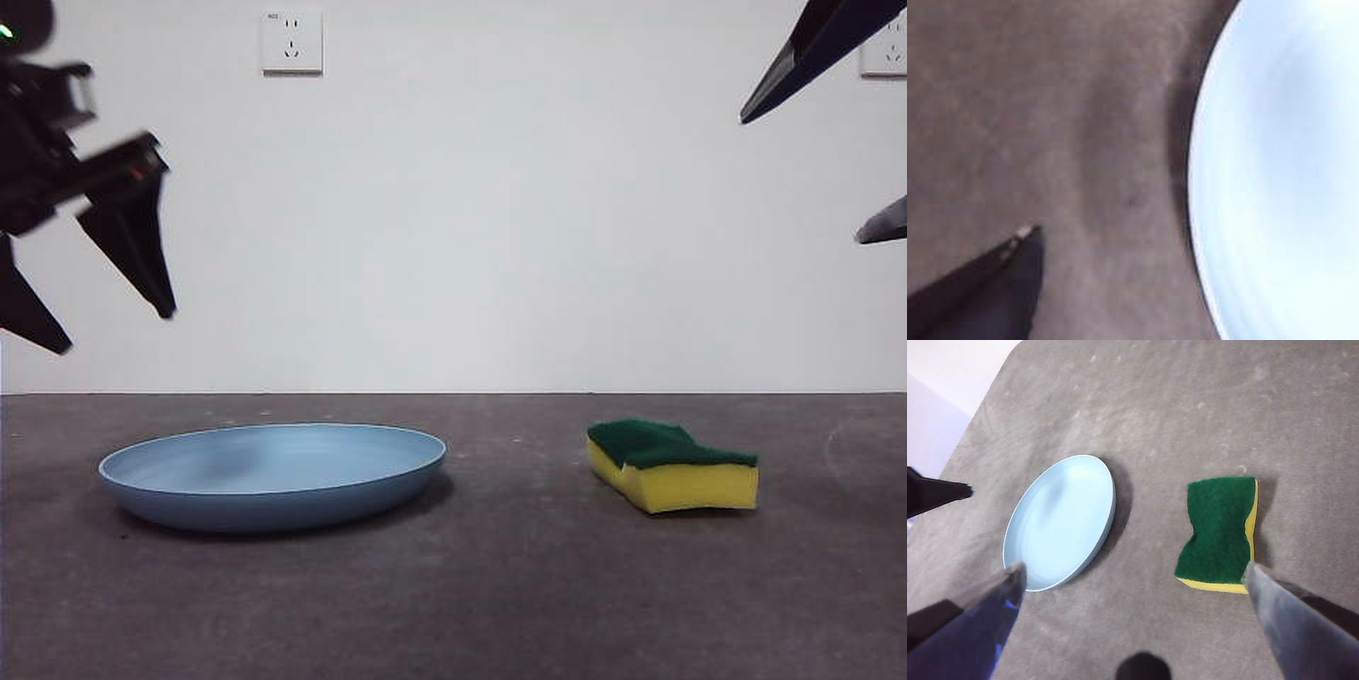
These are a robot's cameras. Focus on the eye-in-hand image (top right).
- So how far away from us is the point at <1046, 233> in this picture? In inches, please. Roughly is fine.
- 9 inches.
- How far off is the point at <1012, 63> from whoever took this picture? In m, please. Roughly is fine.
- 0.23 metres.
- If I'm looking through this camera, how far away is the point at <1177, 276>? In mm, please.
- 234 millimetres.
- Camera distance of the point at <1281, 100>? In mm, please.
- 242 millimetres.
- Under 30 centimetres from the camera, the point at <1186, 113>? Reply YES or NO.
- YES.
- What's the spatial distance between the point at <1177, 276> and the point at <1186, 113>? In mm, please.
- 52 millimetres.
